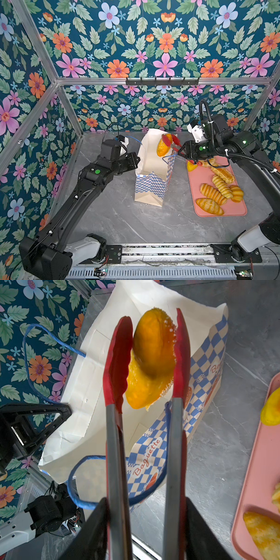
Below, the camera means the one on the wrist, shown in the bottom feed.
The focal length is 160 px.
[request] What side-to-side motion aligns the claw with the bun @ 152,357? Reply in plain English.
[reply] Around 0.4 inches to the right.
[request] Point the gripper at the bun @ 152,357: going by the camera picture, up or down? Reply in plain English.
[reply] Up, in its own frame.
